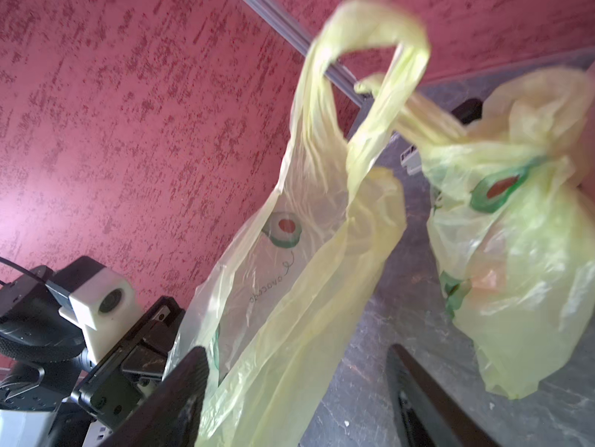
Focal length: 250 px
> Distance from the surface at [469, 247] to the surface at [46, 74]? Use m.
0.750 meters
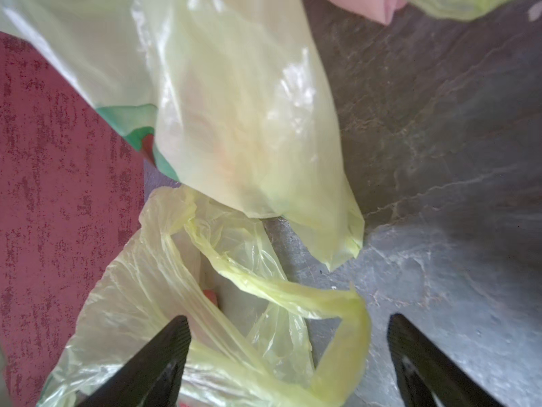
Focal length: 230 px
> Distance from the surface at [355, 282] to the surface at [105, 74]? Use m.
0.174 meters
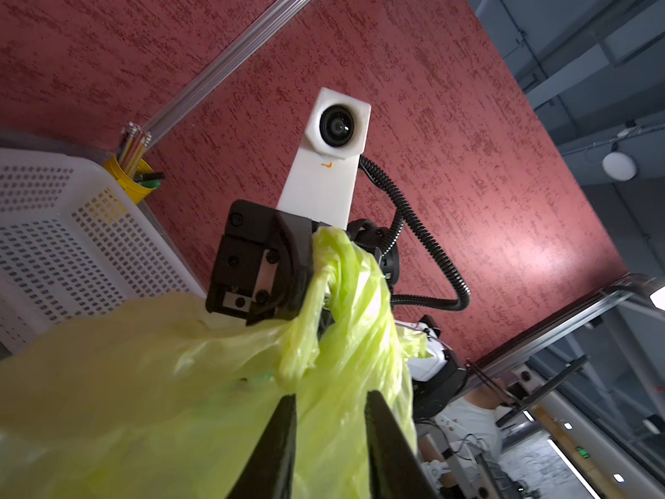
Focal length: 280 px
> Distance from the surface at [80, 35] to the surface at [265, 59]? Use m.
0.384 meters
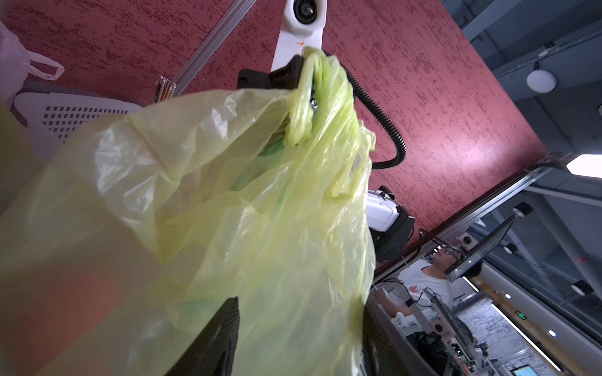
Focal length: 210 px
> Distance from the surface at [329, 167] to the surface at [193, 158]? Use m.
0.067 meters
